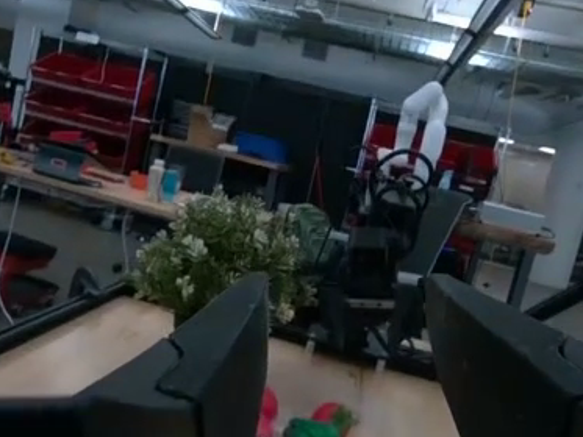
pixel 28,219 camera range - 3944mm.
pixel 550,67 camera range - 4429mm.
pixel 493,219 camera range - 2429mm.
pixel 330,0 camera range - 4393mm.
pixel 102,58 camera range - 4821mm.
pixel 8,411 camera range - 35mm.
